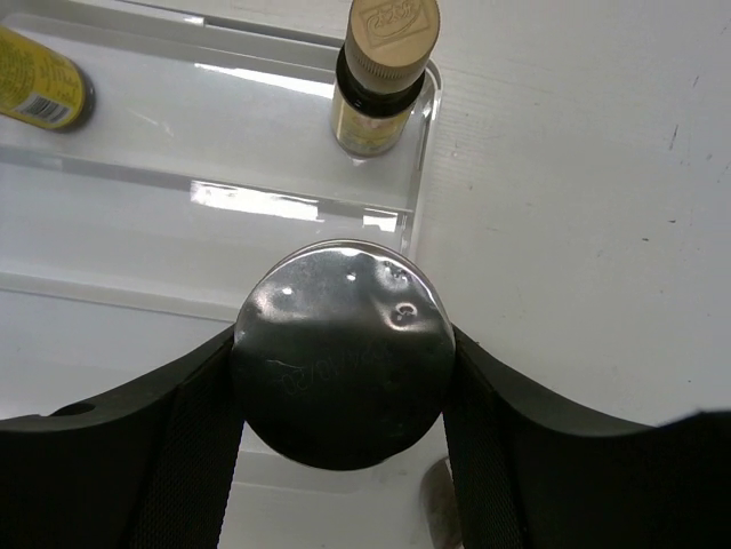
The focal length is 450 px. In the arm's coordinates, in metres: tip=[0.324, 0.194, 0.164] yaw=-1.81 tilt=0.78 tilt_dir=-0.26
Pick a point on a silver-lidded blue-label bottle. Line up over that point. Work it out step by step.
Silver-lidded blue-label bottle: at (339, 343)
Spot straight below the gripper: (346, 331)
Gap right in the image ≈ -0.002 m
Gap up in the image ≈ 0.004 m
Image right, in the arm's axes = (cos(yaw), sin(yaw)) = (cos(-1.81), sin(-1.81)) = (-0.237, -0.972)
Image up, in the arm's axes = (-sin(yaw), cos(yaw)) = (0.972, -0.237)
Move = gap right × image right + gap up × image up = -0.002 × (-0.237, -0.972) + 0.004 × (0.972, -0.237) = (0.004, 0.001) m
Target = tip + move = (0.324, 0.194) + (0.004, 0.001) = (0.328, 0.195) m
Distance to move = √(0.004² + 0.001²) = 0.004 m
Lined up to begin with (within 0.02 m)? 0.004 < 0.02, so yes
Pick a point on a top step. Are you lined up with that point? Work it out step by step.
Top step: at (206, 103)
Spot straight below the gripper: (346, 331)
Gap right in the image ≈ -0.092 m
Gap up in the image ≈ 0.113 m
Image right, in the arm's axes = (cos(yaw), sin(yaw)) = (cos(-1.81), sin(-1.81)) = (-0.237, -0.972)
Image up, in the arm's axes = (-sin(yaw), cos(yaw)) = (0.972, -0.237)
Move = gap right × image right + gap up × image up = -0.092 × (-0.237, -0.972) + 0.113 × (0.972, -0.237) = (0.132, 0.063) m
Target = tip + move = (0.324, 0.194) + (0.132, 0.063) = (0.456, 0.257) m
Distance to move = √(0.132² + 0.063²) = 0.146 m
Lined up (within 0.02 m)? 0.146 ≥ 0.02, so no
